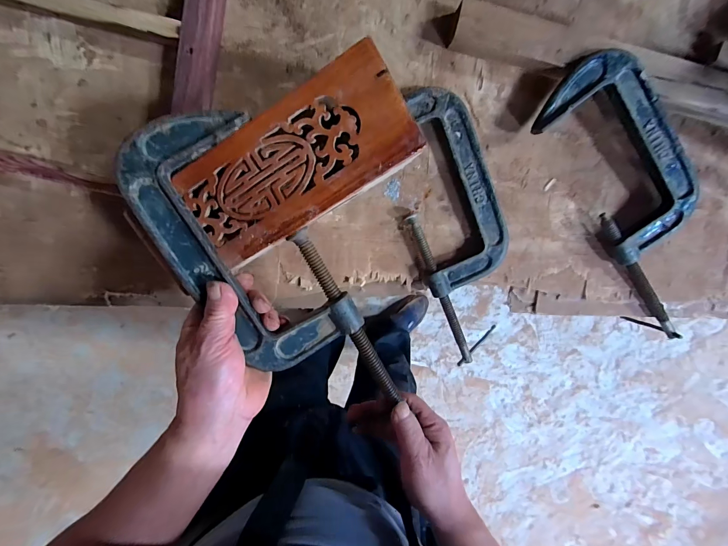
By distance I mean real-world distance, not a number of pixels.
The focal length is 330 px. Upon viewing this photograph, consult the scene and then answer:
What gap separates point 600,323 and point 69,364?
199.0 centimetres

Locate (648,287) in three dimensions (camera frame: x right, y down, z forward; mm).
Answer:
(381, 19, 448)

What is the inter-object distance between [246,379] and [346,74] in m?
0.27

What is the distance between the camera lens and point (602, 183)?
1.402 ft

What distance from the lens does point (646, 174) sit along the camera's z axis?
16.67 inches

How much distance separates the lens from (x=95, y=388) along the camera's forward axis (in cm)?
125.2

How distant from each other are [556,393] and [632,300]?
3.427 feet

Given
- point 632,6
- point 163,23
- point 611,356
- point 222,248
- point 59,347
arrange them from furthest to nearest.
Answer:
1. point 611,356
2. point 59,347
3. point 632,6
4. point 163,23
5. point 222,248

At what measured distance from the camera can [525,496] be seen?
4.629 ft

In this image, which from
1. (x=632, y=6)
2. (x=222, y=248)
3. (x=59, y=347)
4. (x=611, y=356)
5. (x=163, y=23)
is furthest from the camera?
(x=611, y=356)

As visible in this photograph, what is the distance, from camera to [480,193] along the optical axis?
1.361 ft

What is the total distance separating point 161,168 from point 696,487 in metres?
2.28

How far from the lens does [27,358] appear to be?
46.74 inches

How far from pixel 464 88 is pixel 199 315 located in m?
0.39

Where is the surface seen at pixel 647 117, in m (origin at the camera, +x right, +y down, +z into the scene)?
(0.324, -0.178, 0.382)

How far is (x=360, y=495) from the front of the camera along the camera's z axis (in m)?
0.39

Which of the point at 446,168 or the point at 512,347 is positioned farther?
the point at 512,347

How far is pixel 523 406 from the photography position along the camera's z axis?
52.05 inches

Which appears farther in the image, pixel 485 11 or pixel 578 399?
pixel 578 399

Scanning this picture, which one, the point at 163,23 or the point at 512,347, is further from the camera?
the point at 512,347

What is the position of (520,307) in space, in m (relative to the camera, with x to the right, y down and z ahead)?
(0.219, 0.048, 0.466)

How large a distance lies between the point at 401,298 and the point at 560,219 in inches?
30.29

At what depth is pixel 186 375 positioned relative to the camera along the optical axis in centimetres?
26.8
